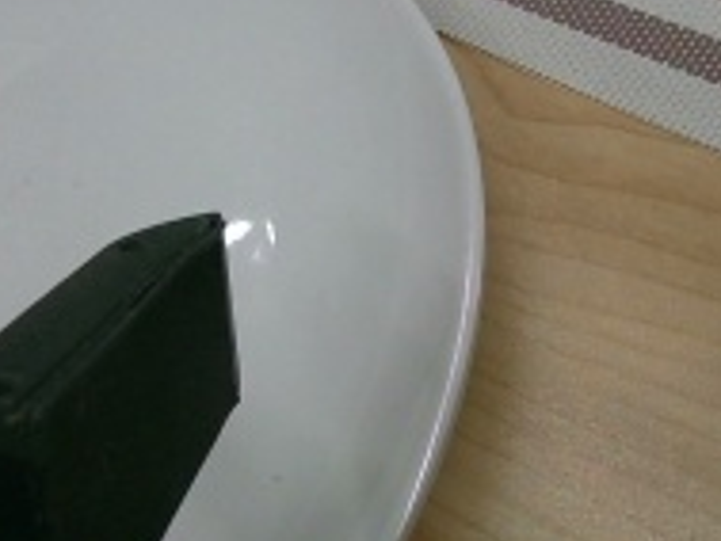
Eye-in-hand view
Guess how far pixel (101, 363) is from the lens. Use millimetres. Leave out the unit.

71

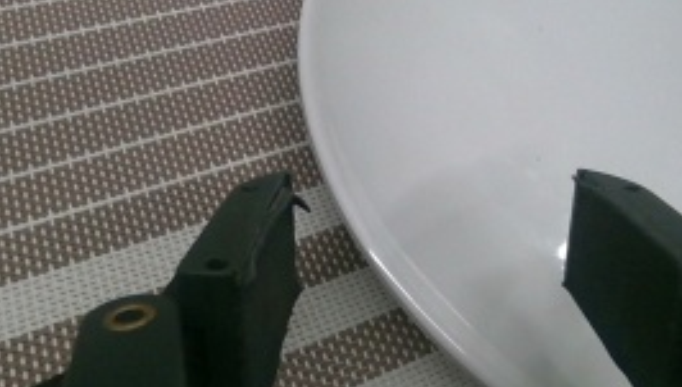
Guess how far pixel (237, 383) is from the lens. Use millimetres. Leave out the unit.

70

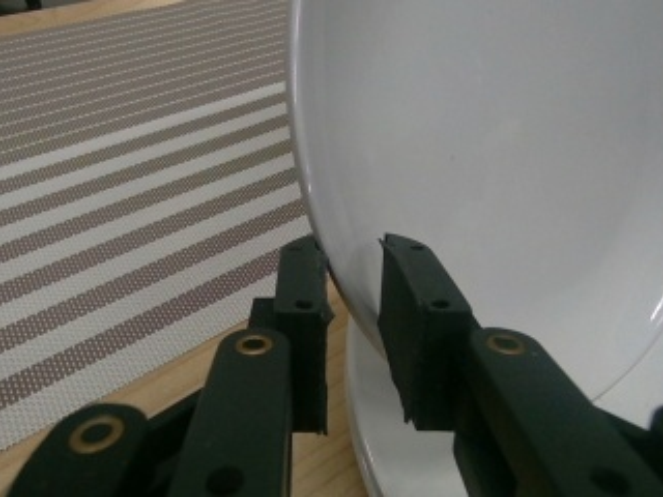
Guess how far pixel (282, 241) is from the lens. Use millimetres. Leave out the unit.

214

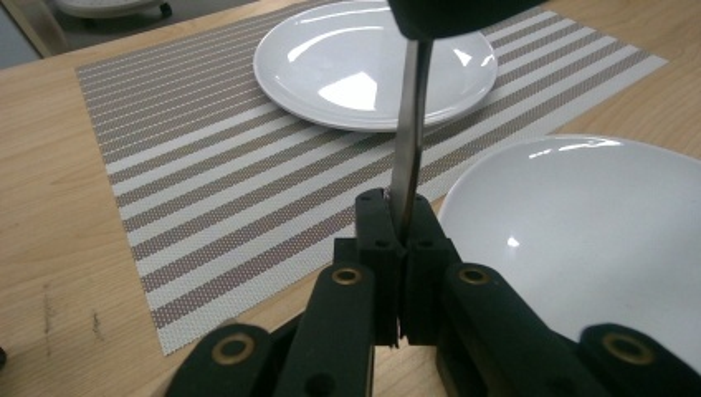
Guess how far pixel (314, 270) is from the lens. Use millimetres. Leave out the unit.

194

